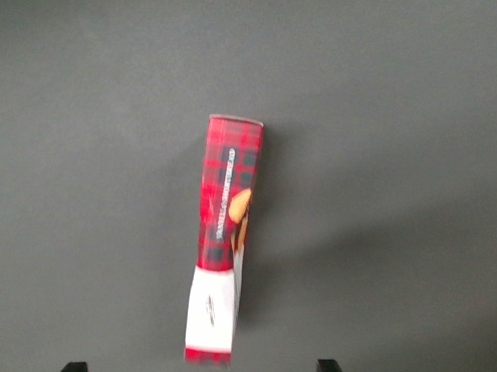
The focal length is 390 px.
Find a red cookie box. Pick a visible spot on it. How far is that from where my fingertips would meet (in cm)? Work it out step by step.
Where the fingertips would meet: pixel (199, 363), depth ≈ 16.3 cm
Red cookie box: pixel (224, 239), depth ≈ 30.5 cm
Ahead = object depth − fingertip depth = 30.5 − 16.3 = 14.2 cm
Right of the fingertips ≈ 0.9 cm
Down from the fingertips ≈ -5.2 cm
Straight-line distance = √(ahead² + right² + down²) = √(14.2² + 0.9² + (-5.2)²) = 15.1 cm
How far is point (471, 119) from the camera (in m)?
0.369
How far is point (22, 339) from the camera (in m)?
0.458
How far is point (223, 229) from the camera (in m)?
0.303
